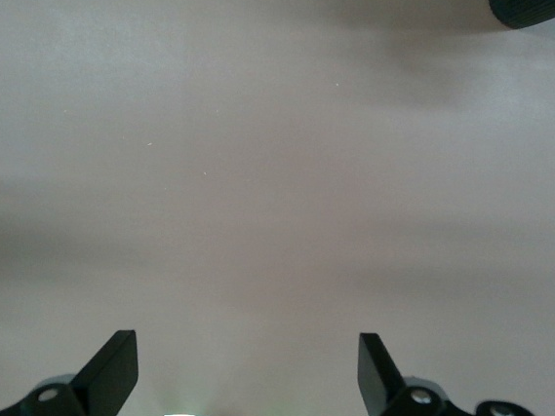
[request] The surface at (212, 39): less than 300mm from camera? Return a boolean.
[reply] false
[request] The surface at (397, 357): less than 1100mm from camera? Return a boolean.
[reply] true
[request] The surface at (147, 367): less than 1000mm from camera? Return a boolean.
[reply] true
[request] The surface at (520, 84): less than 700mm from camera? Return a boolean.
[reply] true
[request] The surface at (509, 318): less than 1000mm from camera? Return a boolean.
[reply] true
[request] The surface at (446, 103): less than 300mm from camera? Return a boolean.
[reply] false
